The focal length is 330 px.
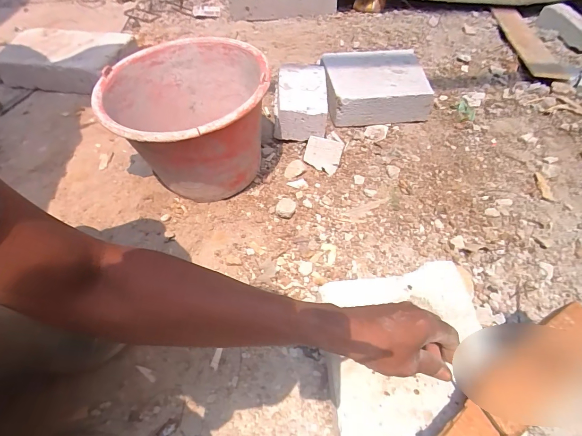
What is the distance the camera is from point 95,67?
80.2 cm

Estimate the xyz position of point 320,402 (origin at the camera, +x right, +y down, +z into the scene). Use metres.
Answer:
(0.039, 0.248, 0.443)

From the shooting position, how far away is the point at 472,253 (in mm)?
550

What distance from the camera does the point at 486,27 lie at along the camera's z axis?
0.968m

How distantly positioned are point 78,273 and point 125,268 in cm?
3.6

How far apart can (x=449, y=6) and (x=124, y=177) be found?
109.6 cm

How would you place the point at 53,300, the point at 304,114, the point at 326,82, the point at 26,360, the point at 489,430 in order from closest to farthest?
the point at 53,300 < the point at 489,430 < the point at 26,360 < the point at 304,114 < the point at 326,82

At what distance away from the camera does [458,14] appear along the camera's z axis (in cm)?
102.0

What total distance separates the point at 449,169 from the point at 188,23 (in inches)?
39.51

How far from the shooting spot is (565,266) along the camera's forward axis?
543 millimetres

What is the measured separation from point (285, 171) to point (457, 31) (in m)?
0.726

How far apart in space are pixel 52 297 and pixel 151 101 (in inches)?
19.42

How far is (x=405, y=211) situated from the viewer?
24.32 inches

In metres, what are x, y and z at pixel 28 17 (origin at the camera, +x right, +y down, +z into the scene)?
(-0.931, -0.710, 1.168)

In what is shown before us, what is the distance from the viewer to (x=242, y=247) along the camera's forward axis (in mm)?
577

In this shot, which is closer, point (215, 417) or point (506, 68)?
point (215, 417)

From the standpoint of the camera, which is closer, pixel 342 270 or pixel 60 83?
pixel 342 270

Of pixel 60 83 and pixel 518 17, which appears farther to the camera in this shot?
pixel 518 17

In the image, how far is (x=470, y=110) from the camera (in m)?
0.764

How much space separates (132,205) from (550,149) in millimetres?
864

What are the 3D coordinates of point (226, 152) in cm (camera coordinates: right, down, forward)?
(-10.3, -10.4, 52.2)

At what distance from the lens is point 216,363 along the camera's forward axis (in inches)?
18.63

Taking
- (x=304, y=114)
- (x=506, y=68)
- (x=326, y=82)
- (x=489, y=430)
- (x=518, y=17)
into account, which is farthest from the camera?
(x=518, y=17)
